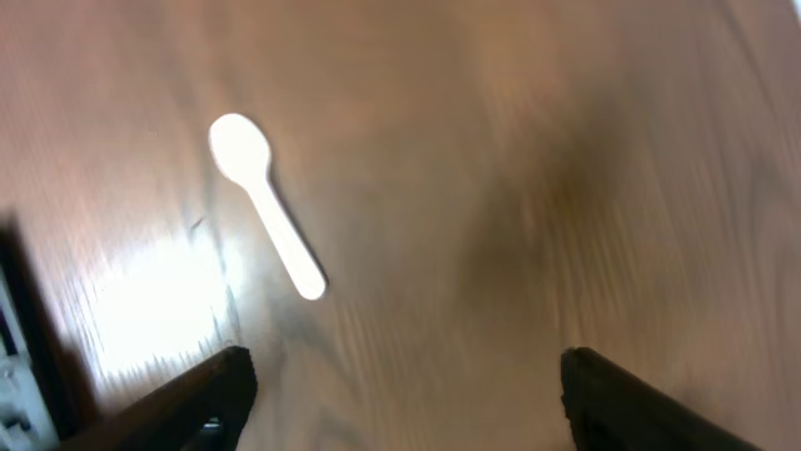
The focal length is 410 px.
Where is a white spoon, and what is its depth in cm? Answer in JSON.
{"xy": [238, 142], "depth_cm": 32.5}
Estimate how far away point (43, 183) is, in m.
0.311
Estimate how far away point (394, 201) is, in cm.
34.6
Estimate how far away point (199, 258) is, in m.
0.325
